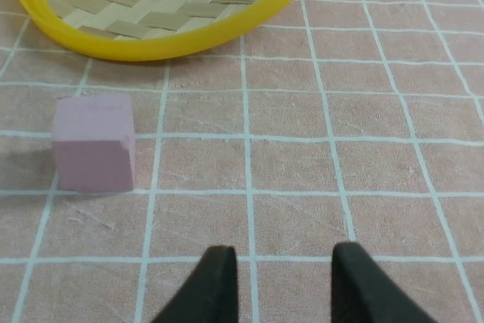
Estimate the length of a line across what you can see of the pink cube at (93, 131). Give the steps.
Actual size: about 4.7 cm
Edges: (92, 95), (95, 192)
Apparent size = sqrt((95 - 92)^2 + (192 - 95)^2) = 97 px
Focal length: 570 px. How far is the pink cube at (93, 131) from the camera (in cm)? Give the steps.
Depth = focal length * actual size / apparent size = 570 * 4.7 / 97 = 27.6 cm
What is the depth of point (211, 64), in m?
0.361
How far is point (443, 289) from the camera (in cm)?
25.0
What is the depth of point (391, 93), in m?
0.351
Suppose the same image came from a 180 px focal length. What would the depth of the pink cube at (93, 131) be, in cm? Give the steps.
Depth = focal length * actual size / apparent size = 180 * 4.7 / 97 = 8.7 cm
